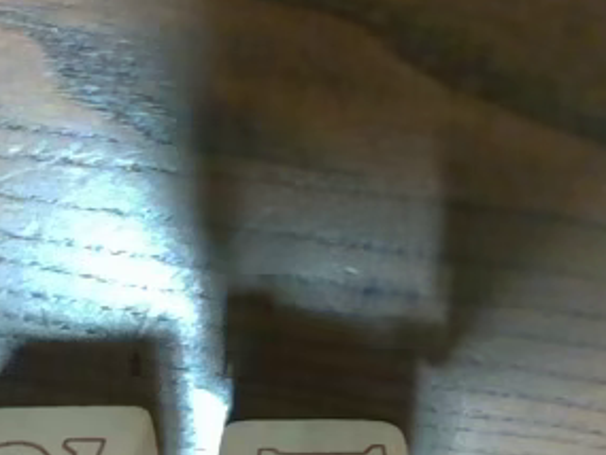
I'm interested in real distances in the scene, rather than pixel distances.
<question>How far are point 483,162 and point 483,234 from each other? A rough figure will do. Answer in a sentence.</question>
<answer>A string stretched from point 483,162 to point 483,234 would measure 11mm.</answer>
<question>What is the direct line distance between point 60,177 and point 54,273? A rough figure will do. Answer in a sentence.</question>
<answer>The distance separating point 60,177 and point 54,273 is roughly 15mm.</answer>
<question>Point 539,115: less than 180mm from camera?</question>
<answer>Yes</answer>
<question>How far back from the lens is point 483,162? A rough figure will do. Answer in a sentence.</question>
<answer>In camera coordinates, point 483,162 has a depth of 97mm.</answer>
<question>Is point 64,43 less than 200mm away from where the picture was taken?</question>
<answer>Yes</answer>
